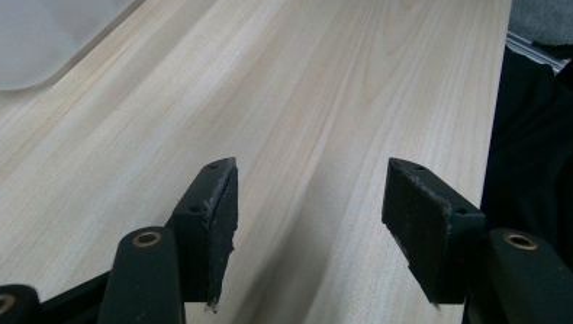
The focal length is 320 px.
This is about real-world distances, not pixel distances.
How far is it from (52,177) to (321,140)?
4.54 inches

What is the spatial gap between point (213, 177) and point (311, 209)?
0.214ft

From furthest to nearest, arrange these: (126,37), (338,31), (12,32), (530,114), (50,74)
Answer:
(530,114)
(338,31)
(126,37)
(50,74)
(12,32)

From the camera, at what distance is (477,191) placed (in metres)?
0.155

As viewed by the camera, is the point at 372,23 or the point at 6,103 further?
the point at 372,23

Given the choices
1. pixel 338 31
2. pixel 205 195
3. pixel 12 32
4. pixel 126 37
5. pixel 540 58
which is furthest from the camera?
pixel 540 58

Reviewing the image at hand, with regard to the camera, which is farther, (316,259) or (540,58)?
(540,58)

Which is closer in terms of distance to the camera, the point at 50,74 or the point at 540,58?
the point at 50,74

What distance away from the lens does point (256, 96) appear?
156 millimetres

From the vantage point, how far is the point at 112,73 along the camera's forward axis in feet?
0.486

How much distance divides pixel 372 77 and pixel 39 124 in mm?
161

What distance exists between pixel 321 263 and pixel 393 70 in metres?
0.115

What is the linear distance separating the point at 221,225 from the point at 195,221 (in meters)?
0.010

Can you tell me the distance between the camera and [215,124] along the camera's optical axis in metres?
0.147

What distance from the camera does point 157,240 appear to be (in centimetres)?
6.2

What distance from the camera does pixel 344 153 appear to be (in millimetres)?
152

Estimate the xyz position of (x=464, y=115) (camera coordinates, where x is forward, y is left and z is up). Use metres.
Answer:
(0.174, -0.098, 0.026)

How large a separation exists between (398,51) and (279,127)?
0.090 m

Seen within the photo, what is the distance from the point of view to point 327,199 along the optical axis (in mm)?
141

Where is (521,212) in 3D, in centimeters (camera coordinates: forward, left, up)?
(22.3, -16.7, -3.6)

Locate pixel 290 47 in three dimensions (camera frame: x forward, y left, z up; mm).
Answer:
(172, -2, 63)

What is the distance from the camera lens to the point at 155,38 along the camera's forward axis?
0.160 metres

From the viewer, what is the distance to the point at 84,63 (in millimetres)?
148
